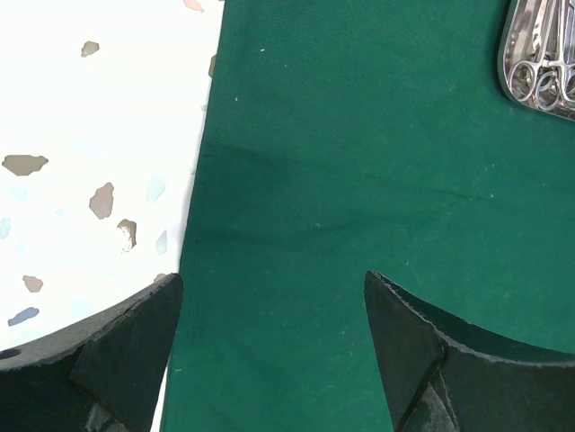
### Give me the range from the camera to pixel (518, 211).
approximately 11.2 in

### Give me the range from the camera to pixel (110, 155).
approximately 7.4 in

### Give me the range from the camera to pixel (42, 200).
approximately 7.2 in

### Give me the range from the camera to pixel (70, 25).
approximately 6.7 in

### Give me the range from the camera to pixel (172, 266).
approximately 8.3 in

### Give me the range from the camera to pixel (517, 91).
approximately 10.0 in

